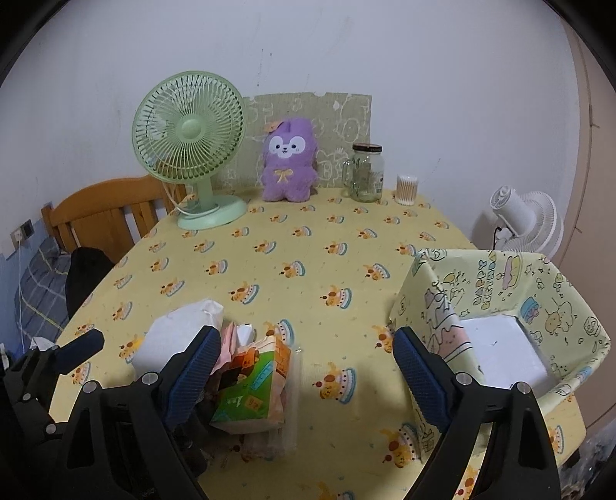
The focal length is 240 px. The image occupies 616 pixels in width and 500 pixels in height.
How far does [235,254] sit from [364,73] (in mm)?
575

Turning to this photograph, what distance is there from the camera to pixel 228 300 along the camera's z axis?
0.29 m

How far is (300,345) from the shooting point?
23.1 centimetres

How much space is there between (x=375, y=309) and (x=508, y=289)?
0.17 metres

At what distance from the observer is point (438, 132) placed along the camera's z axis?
544 mm

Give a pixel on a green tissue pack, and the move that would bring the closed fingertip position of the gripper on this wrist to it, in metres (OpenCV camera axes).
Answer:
(254, 385), offset (-0.036, 0.045, 0.014)

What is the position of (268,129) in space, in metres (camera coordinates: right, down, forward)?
(-0.100, -0.354, 0.543)

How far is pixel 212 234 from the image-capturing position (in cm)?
44.5

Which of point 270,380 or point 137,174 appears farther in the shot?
point 137,174

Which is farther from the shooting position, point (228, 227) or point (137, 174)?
point (137, 174)

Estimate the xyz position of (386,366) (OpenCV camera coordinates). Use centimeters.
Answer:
(7.7, 9.7, 20.4)

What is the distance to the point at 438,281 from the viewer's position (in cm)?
14.7

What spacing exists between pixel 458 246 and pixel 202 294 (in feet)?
1.44

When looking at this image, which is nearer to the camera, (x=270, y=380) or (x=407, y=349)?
(x=407, y=349)

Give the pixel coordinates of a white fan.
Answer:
(524, 224)

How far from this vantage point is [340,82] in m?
0.49

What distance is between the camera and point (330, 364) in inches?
8.32

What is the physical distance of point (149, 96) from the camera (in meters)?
0.26

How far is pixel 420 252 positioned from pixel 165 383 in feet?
0.62

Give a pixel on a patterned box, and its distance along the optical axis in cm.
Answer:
(501, 319), 21.1 cm
